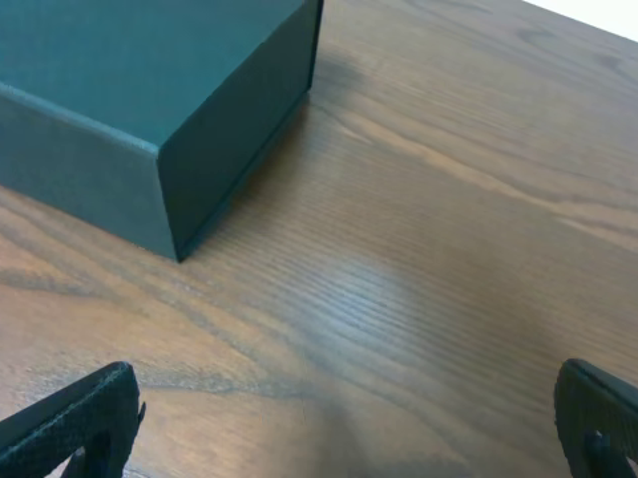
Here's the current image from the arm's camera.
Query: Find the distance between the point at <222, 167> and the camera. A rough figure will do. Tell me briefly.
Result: It's roughly 237 mm from the lens.
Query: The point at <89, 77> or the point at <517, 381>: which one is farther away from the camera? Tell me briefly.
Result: My answer is the point at <517, 381>.
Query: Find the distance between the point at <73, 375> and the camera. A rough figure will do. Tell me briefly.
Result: The point at <73, 375> sits about 192 mm away.
